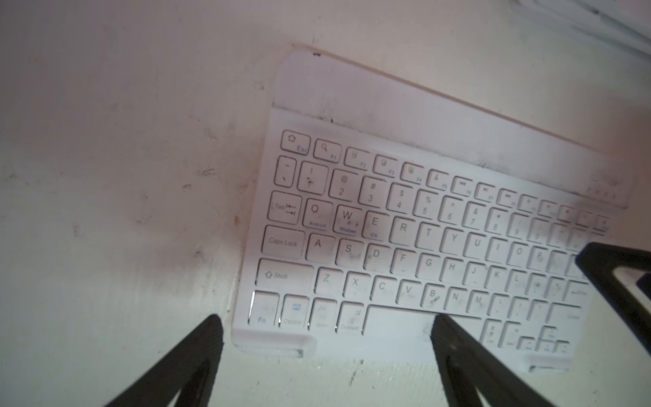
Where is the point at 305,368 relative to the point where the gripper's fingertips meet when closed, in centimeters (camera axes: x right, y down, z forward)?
(-1.3, 4.4, 4.1)

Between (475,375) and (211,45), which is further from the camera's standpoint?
(211,45)

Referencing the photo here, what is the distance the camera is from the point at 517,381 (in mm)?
62

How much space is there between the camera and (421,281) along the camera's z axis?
0.14 meters

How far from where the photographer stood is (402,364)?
0.15m

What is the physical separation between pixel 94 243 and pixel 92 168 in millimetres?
33

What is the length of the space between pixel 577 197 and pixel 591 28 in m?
0.10

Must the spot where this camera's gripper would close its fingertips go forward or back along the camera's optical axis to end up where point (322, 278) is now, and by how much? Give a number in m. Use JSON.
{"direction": "forward", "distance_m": 0.035}

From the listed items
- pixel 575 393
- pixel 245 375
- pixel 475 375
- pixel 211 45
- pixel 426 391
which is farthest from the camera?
pixel 575 393

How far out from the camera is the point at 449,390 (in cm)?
8.3

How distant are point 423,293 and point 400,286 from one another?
17 millimetres

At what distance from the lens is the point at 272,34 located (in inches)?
4.26

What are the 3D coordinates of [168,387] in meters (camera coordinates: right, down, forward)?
(-0.045, 0.049, 0.064)

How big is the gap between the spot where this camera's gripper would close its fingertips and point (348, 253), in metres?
0.04

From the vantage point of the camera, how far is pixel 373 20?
0.379 feet

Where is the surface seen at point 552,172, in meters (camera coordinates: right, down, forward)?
(0.147, -0.017, 0.148)

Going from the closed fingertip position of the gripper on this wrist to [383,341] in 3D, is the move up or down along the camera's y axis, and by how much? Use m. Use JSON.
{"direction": "down", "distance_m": 0.033}

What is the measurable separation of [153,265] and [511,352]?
23.8 cm

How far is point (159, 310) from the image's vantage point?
117 millimetres

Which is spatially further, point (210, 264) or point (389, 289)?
point (389, 289)

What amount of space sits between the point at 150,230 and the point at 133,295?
0.03 metres

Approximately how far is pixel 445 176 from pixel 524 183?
2.28 inches

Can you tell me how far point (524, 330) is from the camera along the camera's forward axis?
0.16m

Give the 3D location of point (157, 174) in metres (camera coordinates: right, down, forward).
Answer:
(-0.080, -0.011, 0.108)

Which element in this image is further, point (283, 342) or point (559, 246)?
point (559, 246)

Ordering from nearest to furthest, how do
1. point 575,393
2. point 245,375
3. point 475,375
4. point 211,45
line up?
point 475,375, point 211,45, point 245,375, point 575,393

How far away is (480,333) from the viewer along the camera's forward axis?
6.17 inches
